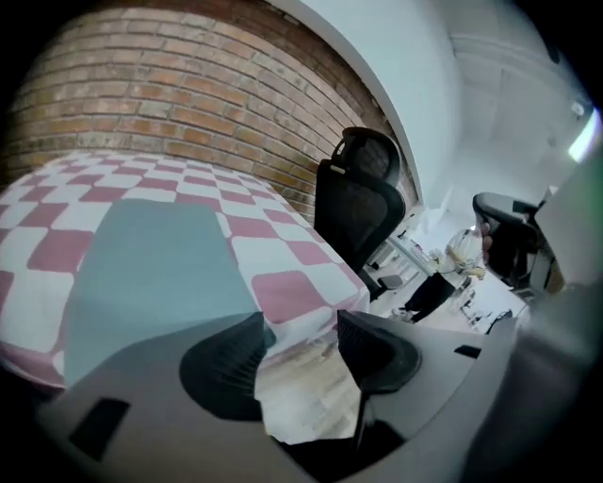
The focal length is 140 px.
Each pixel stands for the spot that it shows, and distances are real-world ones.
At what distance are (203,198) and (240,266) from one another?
18.4cm

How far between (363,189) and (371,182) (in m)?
0.036

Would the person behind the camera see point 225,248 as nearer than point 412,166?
Yes

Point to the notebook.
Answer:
(151, 264)

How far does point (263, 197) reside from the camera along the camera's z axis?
0.394 m

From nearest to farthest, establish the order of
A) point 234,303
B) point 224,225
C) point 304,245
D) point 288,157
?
point 234,303
point 224,225
point 304,245
point 288,157

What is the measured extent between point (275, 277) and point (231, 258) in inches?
2.30

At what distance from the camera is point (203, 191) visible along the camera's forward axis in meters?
0.260

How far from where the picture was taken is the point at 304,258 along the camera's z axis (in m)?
0.237

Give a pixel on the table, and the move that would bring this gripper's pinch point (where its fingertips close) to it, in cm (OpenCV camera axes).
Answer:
(284,254), offset (-3.4, -3.5, 10.9)

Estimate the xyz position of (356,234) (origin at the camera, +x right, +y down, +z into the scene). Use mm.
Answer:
(200, -30, 491)

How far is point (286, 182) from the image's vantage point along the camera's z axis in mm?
677

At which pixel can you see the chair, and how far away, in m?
[363, 199], 0.431 m

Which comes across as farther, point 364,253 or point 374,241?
point 364,253

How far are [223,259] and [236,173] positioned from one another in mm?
484

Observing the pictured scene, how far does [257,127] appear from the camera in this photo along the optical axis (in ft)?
1.480

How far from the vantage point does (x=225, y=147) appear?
0.441m

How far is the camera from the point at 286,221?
32.9 cm

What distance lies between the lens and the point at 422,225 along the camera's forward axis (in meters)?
2.159

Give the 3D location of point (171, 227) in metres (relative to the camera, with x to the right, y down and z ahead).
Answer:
(-0.157, -0.018, 0.137)
